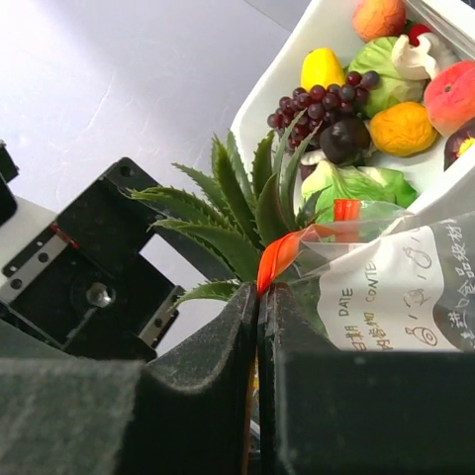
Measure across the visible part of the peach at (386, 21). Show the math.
True span ≈ 6.7 cm
Edges: (352, 21), (405, 21)
Span in the image = 405 - 352 = 53 px
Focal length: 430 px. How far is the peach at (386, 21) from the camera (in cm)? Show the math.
Depth = focal length * true span / span in the image = 430 * 6.7 / 53 = 54.4 cm
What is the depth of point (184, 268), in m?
0.818
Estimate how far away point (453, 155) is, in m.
0.330
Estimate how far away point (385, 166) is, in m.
0.556
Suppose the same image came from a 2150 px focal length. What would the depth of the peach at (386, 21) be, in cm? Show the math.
Depth = focal length * true span / span in the image = 2150 * 6.7 / 53 = 271.8 cm
